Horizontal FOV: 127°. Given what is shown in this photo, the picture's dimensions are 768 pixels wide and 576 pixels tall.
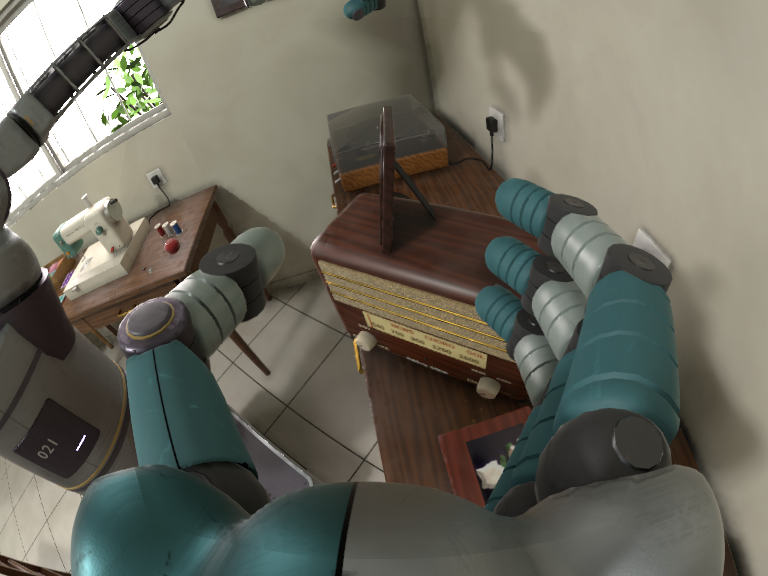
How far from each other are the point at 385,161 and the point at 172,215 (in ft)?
4.545

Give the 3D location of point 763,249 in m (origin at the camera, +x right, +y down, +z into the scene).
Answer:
(0.426, -0.043, 0.216)

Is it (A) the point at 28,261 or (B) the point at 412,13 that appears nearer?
(A) the point at 28,261

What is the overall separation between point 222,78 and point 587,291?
1.487 metres

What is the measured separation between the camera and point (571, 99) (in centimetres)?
50.5

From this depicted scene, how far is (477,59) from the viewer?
31.67 inches

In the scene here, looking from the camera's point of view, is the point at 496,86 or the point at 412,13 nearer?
the point at 496,86

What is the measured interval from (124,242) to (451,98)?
1.396 meters

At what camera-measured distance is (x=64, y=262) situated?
4.146 ft

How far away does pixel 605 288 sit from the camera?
94 millimetres

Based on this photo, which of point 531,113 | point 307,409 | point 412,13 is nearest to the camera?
point 531,113

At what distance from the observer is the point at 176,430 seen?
8.1 centimetres

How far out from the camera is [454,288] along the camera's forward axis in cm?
38.6

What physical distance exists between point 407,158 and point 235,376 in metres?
1.345

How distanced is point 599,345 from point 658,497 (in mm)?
46

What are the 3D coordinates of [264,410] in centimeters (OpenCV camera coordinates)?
(-55.1, 56.5, 146.1)

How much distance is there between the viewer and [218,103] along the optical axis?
1.175 metres

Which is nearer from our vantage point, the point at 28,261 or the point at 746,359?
the point at 746,359

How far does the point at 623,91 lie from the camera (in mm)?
370

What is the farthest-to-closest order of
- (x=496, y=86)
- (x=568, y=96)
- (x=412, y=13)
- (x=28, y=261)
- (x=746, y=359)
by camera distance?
(x=412, y=13) > (x=496, y=86) > (x=568, y=96) > (x=28, y=261) > (x=746, y=359)

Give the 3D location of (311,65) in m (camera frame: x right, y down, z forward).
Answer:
(-0.289, -0.886, 1.159)

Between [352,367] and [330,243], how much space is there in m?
1.146

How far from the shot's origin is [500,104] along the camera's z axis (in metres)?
0.792
